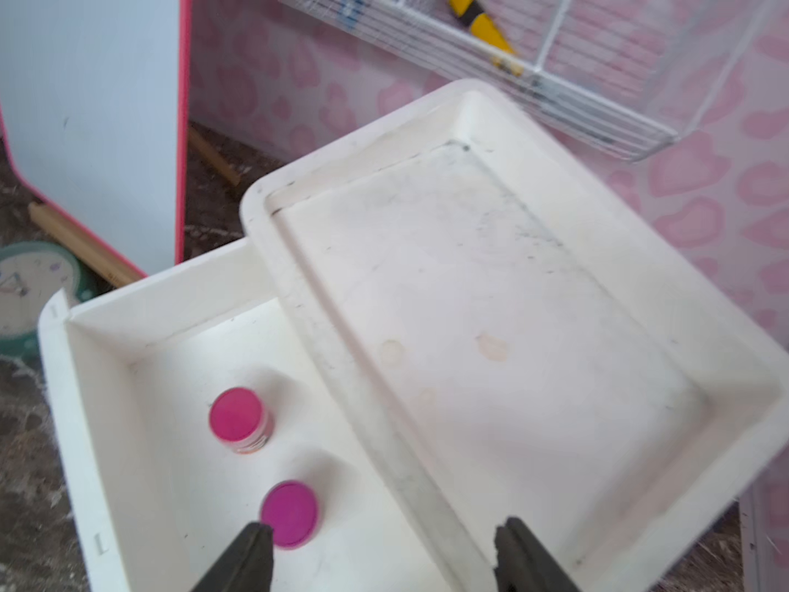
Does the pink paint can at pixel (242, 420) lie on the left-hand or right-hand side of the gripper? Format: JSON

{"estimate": "left"}

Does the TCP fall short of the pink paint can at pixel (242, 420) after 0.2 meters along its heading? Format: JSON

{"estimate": false}

